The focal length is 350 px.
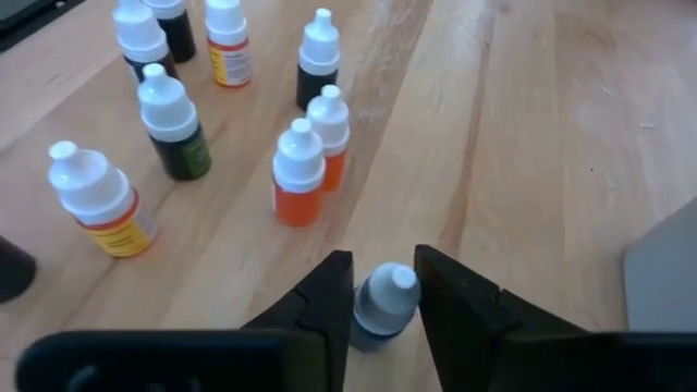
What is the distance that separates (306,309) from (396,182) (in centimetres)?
10.3

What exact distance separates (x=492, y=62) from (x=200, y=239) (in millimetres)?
200

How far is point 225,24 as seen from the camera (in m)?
0.150

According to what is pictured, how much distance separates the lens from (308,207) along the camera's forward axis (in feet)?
0.430

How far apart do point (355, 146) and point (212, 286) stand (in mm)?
87

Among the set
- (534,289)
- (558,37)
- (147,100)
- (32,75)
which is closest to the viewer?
(147,100)

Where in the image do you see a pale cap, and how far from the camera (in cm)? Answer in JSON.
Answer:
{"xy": [383, 305], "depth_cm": 9.3}

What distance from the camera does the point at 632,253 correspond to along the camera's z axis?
0.498 ft

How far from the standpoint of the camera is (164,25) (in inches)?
6.35

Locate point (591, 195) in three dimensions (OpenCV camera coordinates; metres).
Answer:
(0.120, -0.001, 0.173)

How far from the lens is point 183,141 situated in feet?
0.415

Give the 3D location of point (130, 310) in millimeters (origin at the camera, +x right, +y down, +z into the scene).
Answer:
(-72, 37, 114)

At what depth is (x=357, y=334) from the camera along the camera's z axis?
0.110 metres

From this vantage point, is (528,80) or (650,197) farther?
(528,80)

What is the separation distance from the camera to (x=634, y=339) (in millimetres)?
35

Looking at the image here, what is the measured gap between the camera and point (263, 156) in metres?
0.156

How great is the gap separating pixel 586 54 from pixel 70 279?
1.038ft

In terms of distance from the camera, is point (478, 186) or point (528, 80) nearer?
point (478, 186)
